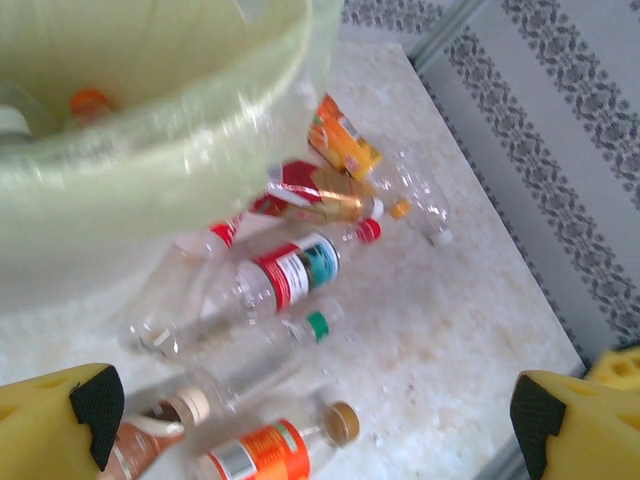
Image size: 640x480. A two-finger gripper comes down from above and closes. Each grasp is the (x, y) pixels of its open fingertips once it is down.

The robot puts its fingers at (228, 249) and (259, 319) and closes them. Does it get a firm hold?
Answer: No

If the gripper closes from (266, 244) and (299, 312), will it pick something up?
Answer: Yes

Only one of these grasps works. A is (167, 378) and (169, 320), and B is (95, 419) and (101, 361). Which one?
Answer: A

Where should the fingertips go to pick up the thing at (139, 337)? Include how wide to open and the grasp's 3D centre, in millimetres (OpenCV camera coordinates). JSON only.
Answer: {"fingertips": [[148, 374], [150, 324]], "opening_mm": 44, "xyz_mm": [-144, 93, 345]}

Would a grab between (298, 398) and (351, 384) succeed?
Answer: No

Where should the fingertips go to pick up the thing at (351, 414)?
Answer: [[317, 388], [344, 464]]

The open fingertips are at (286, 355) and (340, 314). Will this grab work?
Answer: Yes

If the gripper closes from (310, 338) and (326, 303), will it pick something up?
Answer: No

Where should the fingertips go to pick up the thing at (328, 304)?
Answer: [[299, 311], [324, 340]]

